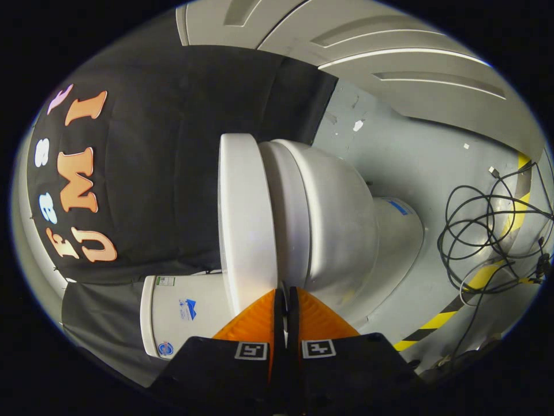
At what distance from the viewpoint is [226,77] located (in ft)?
2.354

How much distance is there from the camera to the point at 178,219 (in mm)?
1132

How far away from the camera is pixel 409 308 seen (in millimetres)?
307

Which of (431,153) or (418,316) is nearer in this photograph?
(418,316)

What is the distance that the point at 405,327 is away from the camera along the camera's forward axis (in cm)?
28.5

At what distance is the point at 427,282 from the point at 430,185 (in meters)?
0.277

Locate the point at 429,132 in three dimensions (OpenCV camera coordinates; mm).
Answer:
(410, -243, 331)

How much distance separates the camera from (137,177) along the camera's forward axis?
83.1 cm

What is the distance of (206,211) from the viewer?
1204mm

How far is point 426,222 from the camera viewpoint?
13.63 inches

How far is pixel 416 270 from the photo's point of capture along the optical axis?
1.096ft

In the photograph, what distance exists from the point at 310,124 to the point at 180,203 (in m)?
1.029

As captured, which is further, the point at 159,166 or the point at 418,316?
the point at 159,166

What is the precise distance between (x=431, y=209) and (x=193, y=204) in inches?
47.71

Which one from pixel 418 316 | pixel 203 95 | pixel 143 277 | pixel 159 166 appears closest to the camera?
pixel 418 316

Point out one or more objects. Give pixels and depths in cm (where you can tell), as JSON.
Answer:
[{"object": "floor", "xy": [419, 168], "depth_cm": 38.0}, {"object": "yellow-and-black striped tape", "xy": [482, 277]}, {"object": "tangled cables", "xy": [489, 226]}, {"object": "toilet bowl", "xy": [333, 214]}, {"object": "tank", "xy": [182, 312]}, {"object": "toilet lid", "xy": [246, 219]}]

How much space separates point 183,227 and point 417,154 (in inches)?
53.90

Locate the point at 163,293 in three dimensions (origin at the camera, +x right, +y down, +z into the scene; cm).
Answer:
(-39.1, 32.9, 47.6)
